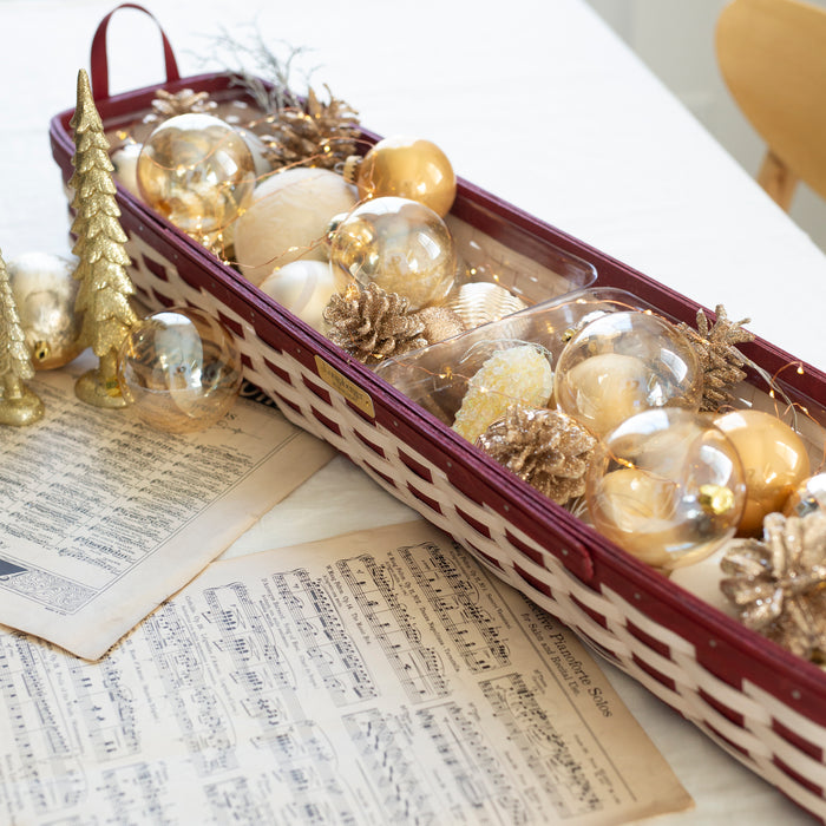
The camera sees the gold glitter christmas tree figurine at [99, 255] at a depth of ninety-two centimetres.
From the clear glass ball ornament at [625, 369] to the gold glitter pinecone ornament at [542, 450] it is seven centimetres.
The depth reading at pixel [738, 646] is sixty-eight centimetres.
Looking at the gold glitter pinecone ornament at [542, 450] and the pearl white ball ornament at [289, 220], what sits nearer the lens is the gold glitter pinecone ornament.
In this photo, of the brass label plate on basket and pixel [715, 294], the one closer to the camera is the brass label plate on basket.
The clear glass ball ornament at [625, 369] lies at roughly eighty-two centimetres from the camera.
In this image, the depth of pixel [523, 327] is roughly ninety centimetres.
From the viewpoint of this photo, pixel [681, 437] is seventy-five centimetres away.
